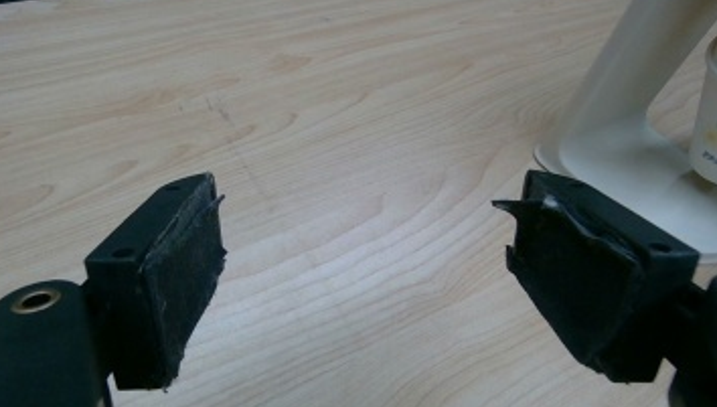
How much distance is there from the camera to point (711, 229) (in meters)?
0.292

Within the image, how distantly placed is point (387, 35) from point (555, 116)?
169 millimetres

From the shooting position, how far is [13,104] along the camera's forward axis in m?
0.302

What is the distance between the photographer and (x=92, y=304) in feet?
0.230

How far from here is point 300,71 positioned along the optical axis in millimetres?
367

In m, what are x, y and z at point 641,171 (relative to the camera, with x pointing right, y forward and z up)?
(0.200, 0.320, 0.023)

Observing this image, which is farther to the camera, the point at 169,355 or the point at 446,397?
the point at 446,397

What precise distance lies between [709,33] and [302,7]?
436 millimetres

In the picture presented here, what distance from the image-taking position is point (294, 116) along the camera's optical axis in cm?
33.0

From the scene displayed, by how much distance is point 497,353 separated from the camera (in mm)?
228

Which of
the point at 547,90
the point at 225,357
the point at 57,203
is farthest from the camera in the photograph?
the point at 547,90

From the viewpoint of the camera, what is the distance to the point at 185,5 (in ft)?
1.363

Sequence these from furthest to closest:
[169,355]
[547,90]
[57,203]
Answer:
[547,90], [57,203], [169,355]

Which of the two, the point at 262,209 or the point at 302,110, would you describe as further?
the point at 302,110

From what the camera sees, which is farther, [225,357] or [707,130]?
[707,130]

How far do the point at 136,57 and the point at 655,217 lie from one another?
401 millimetres

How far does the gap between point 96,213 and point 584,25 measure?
50.1cm

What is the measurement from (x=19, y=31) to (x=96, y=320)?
1.354 ft

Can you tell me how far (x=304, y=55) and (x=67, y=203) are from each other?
222mm

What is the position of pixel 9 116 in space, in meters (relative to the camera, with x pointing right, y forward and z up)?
(-0.243, 0.294, 0.061)

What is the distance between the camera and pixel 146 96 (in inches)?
12.80

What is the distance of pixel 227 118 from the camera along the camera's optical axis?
12.59 inches

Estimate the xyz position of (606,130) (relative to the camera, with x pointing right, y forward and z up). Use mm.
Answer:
(178, 322, 52)
